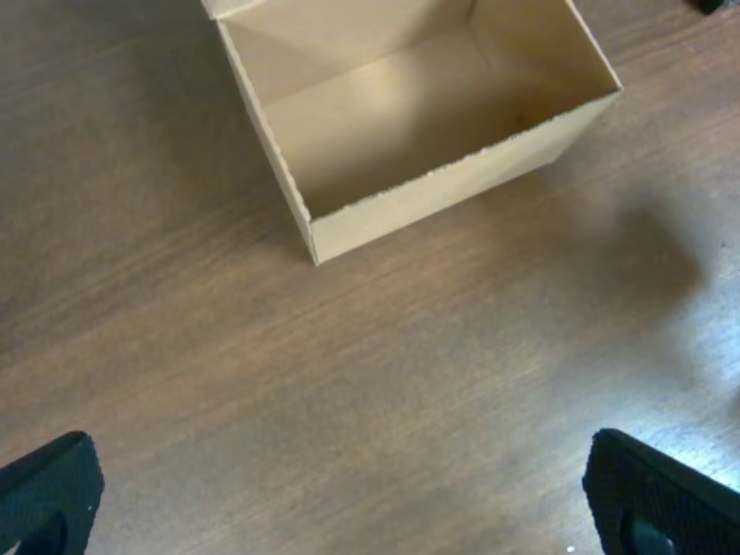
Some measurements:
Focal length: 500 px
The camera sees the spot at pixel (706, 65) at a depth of 40 centimeters.
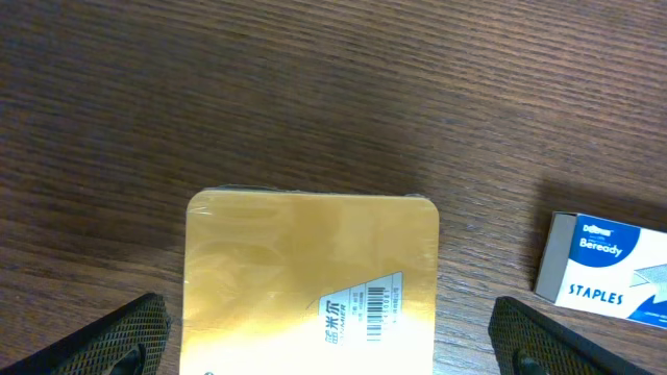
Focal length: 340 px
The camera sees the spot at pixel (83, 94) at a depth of 12 centimeters.
